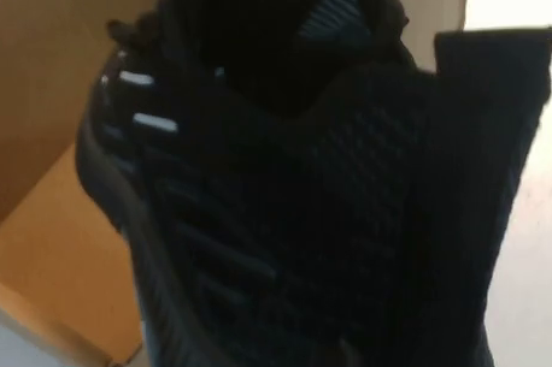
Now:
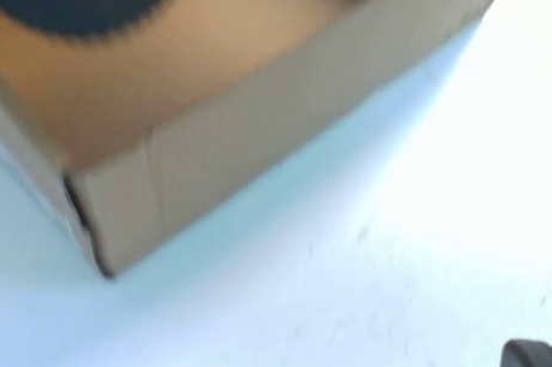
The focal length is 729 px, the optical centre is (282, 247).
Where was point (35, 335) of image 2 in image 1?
out of view
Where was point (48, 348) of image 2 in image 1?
out of view
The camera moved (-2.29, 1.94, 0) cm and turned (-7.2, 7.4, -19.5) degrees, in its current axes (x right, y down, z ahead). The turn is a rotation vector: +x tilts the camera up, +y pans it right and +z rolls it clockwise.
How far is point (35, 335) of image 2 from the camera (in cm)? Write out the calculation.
Same point in image 1: out of view, so can't triangulate
Estimated depth ≈ 40.3 cm
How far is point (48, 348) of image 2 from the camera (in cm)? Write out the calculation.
Same point in image 1: out of view, so can't triangulate
Estimated depth ≈ 40.0 cm
